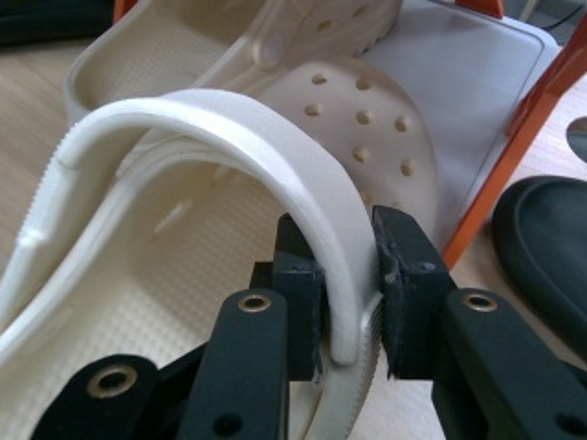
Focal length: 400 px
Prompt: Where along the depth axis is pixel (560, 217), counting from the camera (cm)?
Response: Roughly 19.4 cm

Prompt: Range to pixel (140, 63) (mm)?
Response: Roughly 223 mm

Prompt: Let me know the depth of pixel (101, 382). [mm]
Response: Roughly 59 mm

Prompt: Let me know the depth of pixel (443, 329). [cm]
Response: Roughly 7.3 cm

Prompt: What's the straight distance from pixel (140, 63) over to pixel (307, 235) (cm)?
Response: Roughly 18.9 cm

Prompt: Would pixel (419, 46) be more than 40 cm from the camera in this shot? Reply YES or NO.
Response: NO

